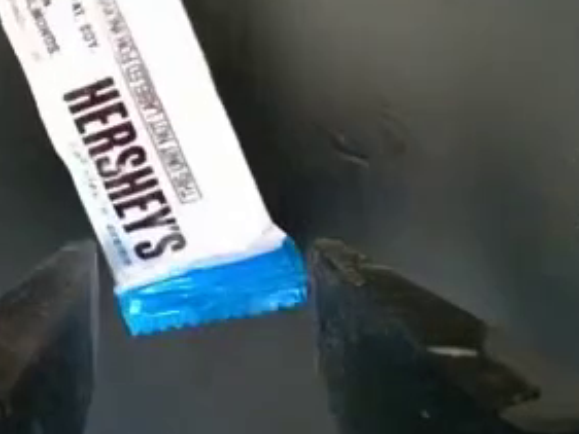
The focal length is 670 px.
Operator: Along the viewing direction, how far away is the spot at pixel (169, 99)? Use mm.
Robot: 98 mm
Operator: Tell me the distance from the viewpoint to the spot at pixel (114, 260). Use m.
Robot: 0.109 m
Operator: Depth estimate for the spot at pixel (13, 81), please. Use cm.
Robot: 10.5 cm
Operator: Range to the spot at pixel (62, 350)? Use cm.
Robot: 7.4 cm
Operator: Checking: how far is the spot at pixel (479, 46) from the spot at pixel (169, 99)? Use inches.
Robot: 2.1 in
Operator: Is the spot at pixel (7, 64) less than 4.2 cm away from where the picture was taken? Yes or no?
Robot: no
